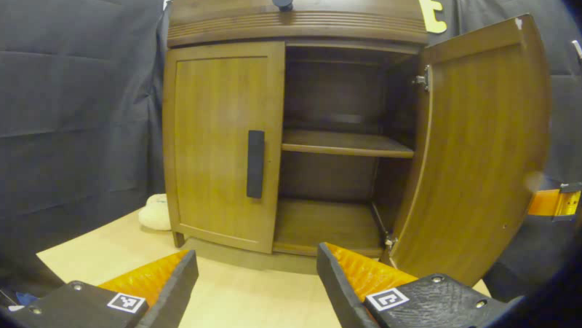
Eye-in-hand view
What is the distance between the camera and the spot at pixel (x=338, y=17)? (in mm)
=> 376 mm
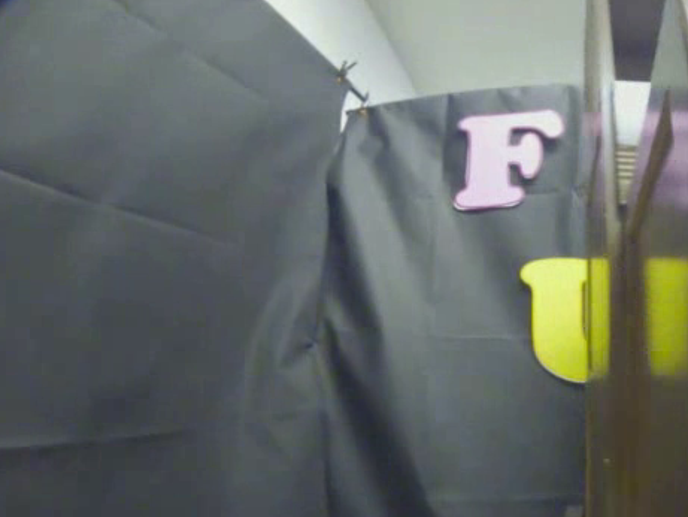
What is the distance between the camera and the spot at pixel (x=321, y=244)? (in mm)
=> 1493 mm
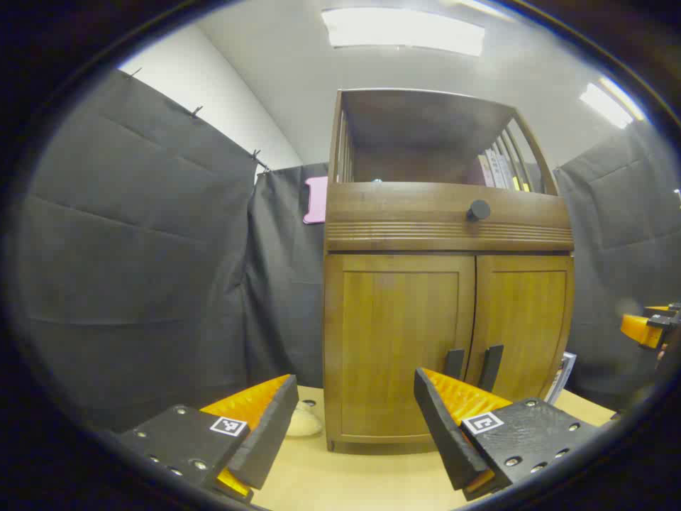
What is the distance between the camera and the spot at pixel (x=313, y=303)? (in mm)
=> 1399 mm
